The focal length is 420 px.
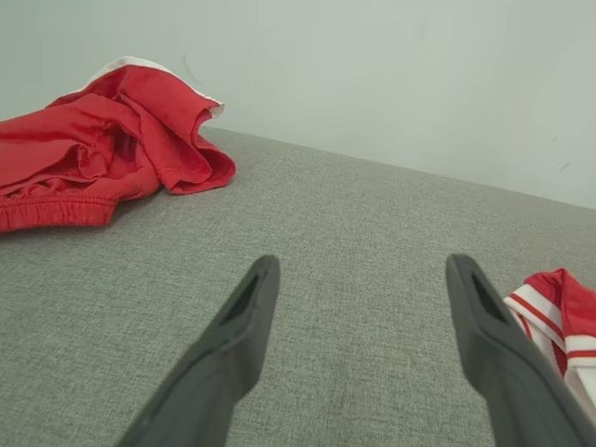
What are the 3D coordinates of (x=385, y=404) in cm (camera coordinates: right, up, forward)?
(4.1, -8.6, 19.4)

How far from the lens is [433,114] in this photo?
1.888ft

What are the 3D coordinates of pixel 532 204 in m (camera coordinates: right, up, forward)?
(0.239, 0.020, 0.403)

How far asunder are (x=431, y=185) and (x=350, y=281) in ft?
0.636

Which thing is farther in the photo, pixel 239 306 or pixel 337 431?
pixel 337 431

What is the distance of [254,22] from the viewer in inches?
22.40

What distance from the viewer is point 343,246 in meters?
0.287

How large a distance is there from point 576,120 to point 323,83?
1.177 feet

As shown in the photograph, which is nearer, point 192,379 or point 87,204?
point 192,379

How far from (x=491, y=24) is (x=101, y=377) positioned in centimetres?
56.0

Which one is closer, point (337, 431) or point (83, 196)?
point (337, 431)

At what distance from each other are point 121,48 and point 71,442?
571 millimetres

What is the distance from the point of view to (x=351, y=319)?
0.767ft

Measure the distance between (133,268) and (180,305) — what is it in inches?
1.64

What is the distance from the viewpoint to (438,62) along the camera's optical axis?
1.781ft

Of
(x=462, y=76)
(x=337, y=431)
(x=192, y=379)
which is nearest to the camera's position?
(x=192, y=379)

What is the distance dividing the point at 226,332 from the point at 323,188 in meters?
0.285

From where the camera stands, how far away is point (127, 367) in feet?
0.670

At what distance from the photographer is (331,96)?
1.941 ft

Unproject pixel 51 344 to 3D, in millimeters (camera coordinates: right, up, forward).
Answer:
(-116, -57, 213)

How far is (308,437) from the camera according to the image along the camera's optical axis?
0.595ft

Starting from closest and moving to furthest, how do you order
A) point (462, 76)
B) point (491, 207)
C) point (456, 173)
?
1. point (491, 207)
2. point (462, 76)
3. point (456, 173)

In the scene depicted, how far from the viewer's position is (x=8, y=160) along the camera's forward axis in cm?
29.5
